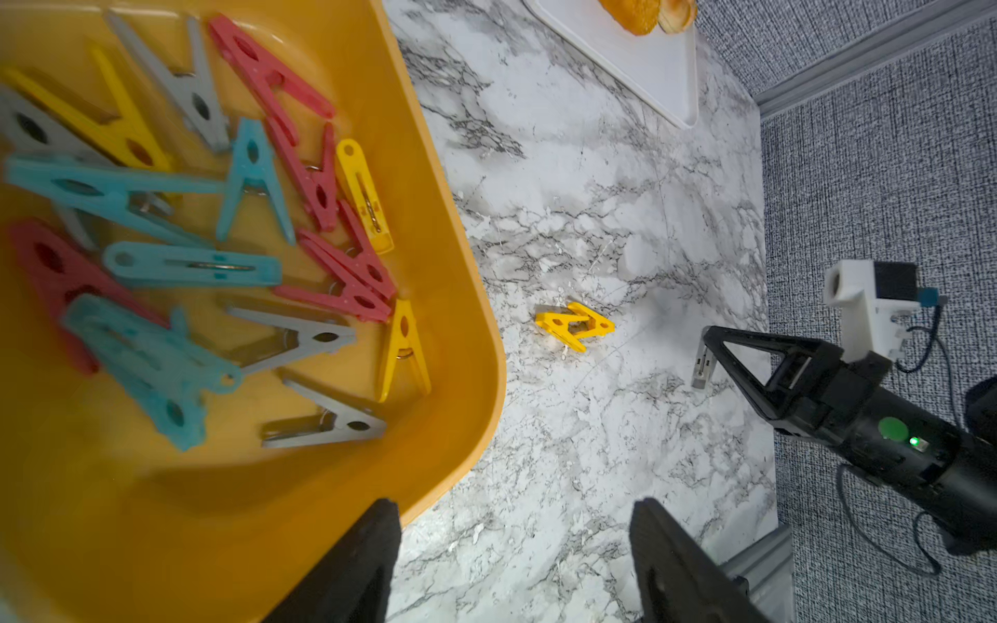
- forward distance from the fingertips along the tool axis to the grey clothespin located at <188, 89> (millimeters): 113
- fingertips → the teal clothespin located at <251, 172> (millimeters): 174
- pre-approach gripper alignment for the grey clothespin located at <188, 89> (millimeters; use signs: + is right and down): [-137, -102]
